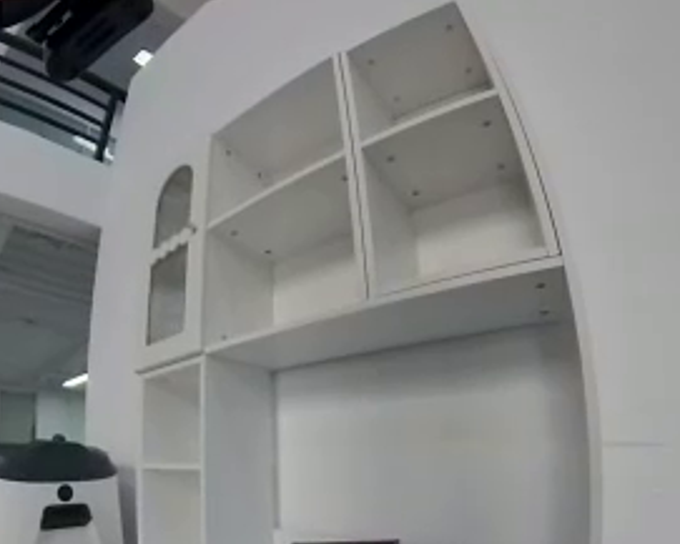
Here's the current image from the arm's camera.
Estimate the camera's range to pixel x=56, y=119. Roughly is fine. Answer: The depth is 2.14 m.
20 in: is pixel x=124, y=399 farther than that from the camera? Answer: Yep.
